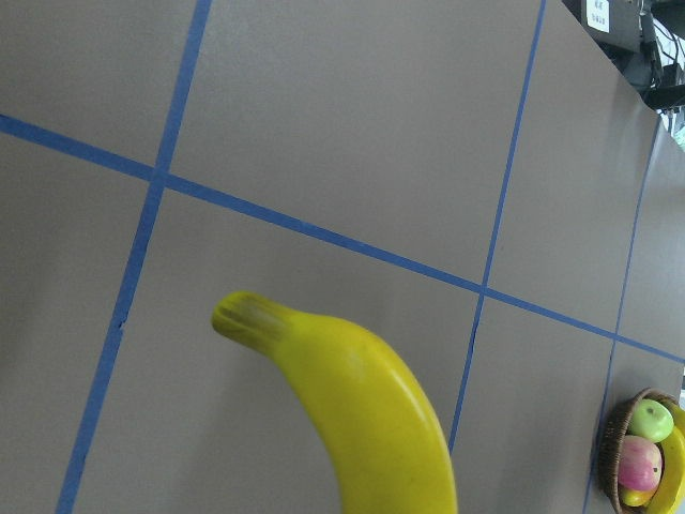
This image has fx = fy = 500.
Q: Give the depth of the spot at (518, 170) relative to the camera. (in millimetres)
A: 615 millimetres
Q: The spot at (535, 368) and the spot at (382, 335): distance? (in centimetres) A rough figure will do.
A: 30 centimetres
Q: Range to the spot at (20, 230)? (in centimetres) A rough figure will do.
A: 29 centimetres
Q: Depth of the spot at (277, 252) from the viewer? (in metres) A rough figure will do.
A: 0.40 metres
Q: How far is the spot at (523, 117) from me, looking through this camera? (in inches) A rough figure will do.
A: 24 inches
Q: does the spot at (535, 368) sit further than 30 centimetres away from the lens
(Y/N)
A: Y
